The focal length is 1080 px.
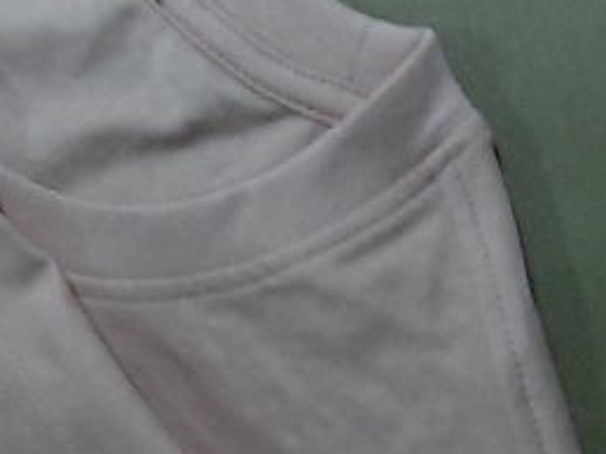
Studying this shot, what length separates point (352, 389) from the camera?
0.702 ft

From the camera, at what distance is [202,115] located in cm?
22.8

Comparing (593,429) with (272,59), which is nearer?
(593,429)

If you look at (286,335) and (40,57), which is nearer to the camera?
(286,335)

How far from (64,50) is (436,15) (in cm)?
8.3

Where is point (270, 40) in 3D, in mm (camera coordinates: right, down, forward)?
(-7, -39, 224)

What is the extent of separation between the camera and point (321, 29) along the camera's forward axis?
8.71 inches

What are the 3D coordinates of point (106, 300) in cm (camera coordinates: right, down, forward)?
(-4.2, 1.6, 23.3)

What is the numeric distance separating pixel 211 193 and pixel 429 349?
0.06 meters

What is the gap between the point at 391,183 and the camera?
0.21 metres

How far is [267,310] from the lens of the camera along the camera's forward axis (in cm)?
22.1

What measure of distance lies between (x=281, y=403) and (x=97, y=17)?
9.3 cm

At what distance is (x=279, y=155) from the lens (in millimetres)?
222

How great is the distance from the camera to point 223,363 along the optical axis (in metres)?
0.22

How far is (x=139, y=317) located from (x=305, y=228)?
0.04 m

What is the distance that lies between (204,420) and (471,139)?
0.260 ft

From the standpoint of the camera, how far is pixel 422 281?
211mm

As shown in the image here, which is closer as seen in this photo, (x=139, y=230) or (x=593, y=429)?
(x=593, y=429)

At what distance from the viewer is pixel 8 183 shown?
0.24 meters

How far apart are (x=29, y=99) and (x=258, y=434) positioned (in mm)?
90

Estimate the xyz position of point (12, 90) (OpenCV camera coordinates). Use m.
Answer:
(-0.065, -0.031, 0.243)
